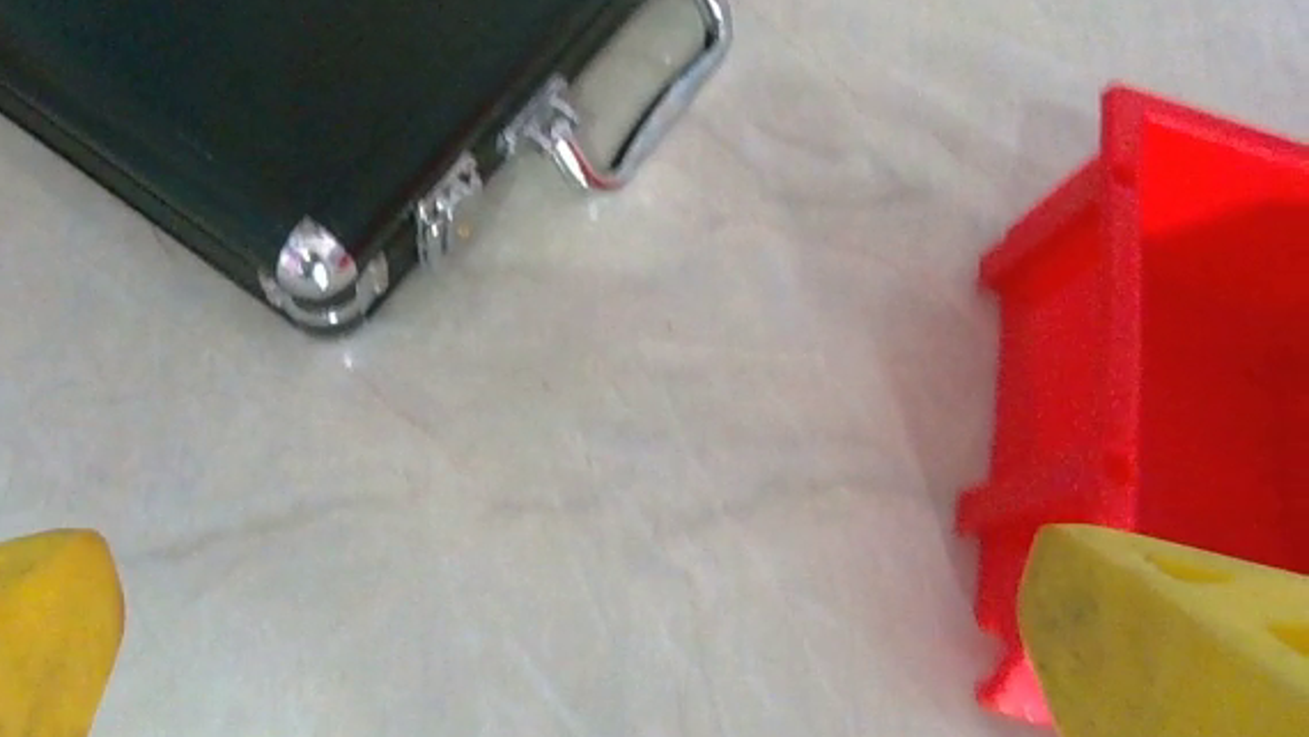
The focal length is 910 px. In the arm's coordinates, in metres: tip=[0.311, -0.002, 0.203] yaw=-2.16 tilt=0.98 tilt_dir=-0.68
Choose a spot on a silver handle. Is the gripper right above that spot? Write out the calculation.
Silver handle: pixel (644, 99)
Where the gripper would land: (472, 684)
Offset right in the picture: about 0.057 m
Offset up in the picture: about 0.201 m
Picture right, in the arm's axes = (cos(yaw), sin(yaw)) = (cos(-2.16), sin(-2.16)) = (-0.556, -0.831)
Picture up, in the arm's axes = (-sin(yaw), cos(yaw)) = (0.831, -0.556)
Move = offset right * picture right + offset up * picture up = 0.057 * (-0.556, -0.831) + 0.201 * (0.831, -0.556) = (0.135, -0.159) m
Goal = tip + move = (0.311, -0.002) + (0.135, -0.159) = (0.446, -0.161) m
Distance to move = sqrt(0.135^2 + (-0.159)^2) = 0.209 m
Lined up (within 0.02 m)? 0.209 >= 0.02, so no
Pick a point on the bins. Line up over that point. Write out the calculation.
Bins: pixel (1126, 350)
Where the gripper would land: (472, 684)
Offset right in the picture: about 0.163 m
Offset up in the picture: about 0.074 m
Picture right, in the arm's axes = (cos(yaw), sin(yaw)) = (cos(-2.16), sin(-2.16)) = (-0.556, -0.831)
Picture up, in the arm's axes = (-sin(yaw), cos(yaw)) = (0.831, -0.556)
Move = offset right * picture right + offset up * picture up = 0.163 * (-0.556, -0.831) + 0.074 * (0.831, -0.556) = (-0.029, -0.177) m
Goal = tip + move = (0.311, -0.002) + (-0.029, -0.177) = (0.282, -0.179) m
Distance to move = sqrt((-0.029)^2 + (-0.177)^2) = 0.179 m
Lined up before the move (within 0.02 m)? 0.179 >= 0.02, so no
